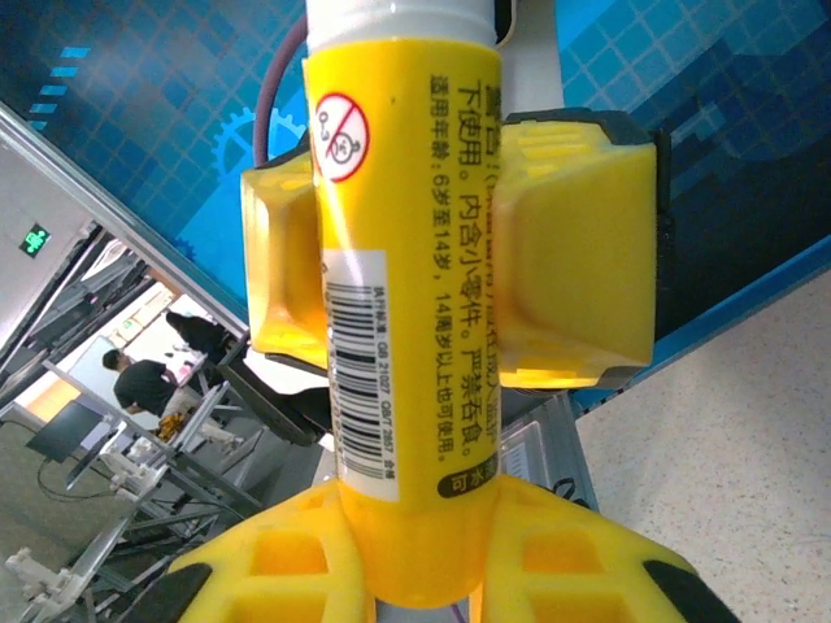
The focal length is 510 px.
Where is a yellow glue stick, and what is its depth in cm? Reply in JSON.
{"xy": [403, 74], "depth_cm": 5.6}
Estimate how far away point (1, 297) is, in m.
3.983
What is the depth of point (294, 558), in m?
0.072
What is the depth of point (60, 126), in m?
0.683
